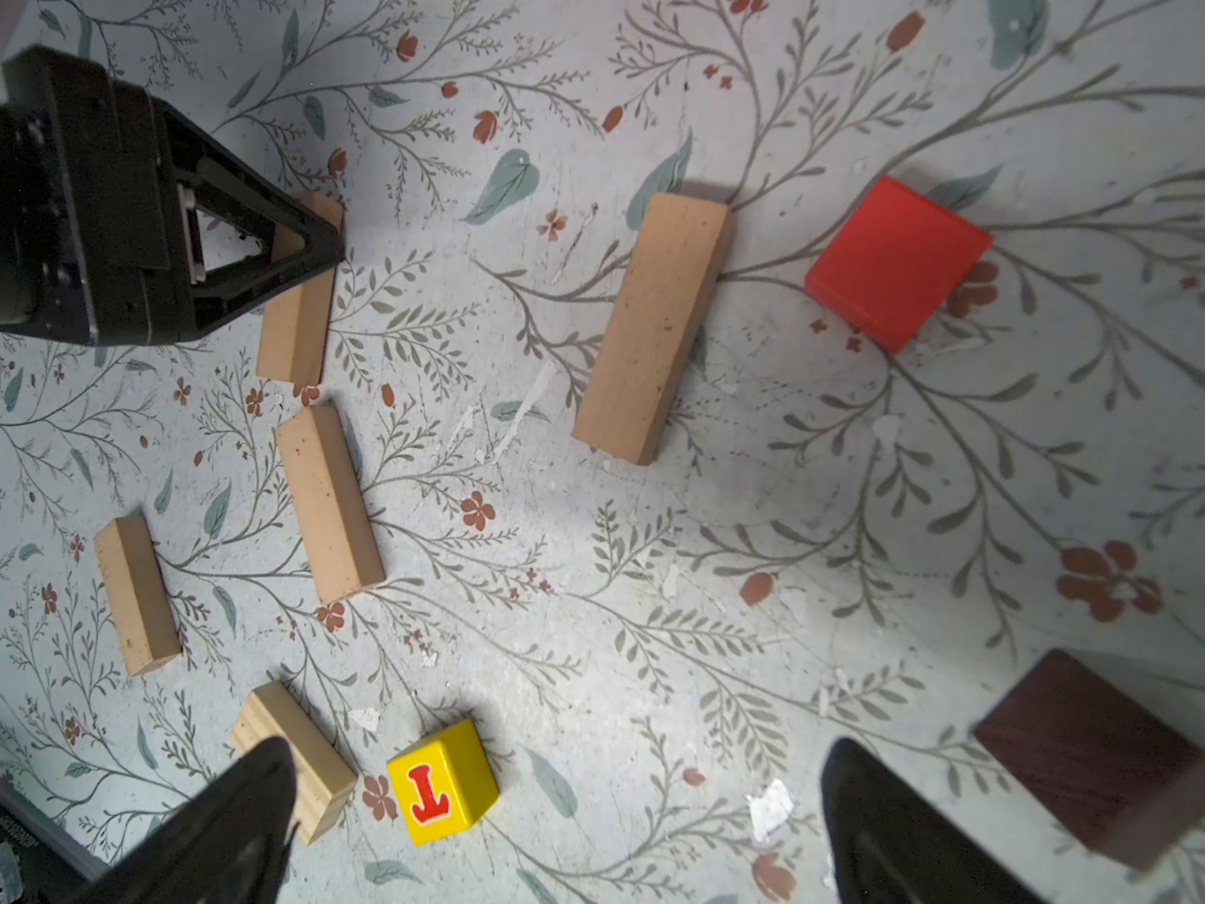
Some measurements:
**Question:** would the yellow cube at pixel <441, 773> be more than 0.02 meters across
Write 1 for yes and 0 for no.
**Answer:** 1

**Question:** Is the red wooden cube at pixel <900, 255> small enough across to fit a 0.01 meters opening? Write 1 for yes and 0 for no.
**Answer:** 0

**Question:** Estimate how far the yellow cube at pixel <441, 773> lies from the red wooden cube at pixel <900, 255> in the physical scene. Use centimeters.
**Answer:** 20.4 centimeters.

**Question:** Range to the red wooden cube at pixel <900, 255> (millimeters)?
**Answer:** 134 millimeters.

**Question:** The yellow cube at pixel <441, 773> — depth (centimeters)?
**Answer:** 18.6 centimeters.

